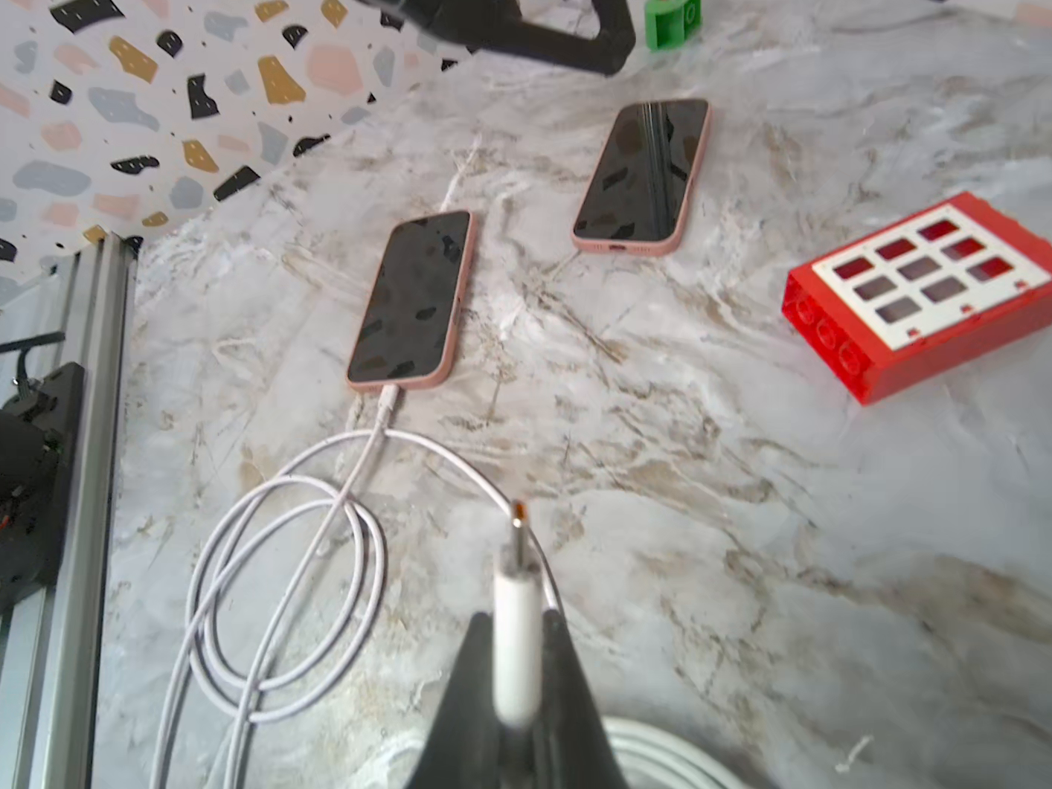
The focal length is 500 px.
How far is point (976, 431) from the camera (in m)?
0.219
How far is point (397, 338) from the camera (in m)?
0.337
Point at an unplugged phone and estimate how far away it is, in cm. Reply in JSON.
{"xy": [643, 175], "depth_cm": 35.9}
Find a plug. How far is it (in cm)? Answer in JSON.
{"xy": [516, 576], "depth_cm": 6.5}
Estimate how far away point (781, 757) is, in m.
0.180
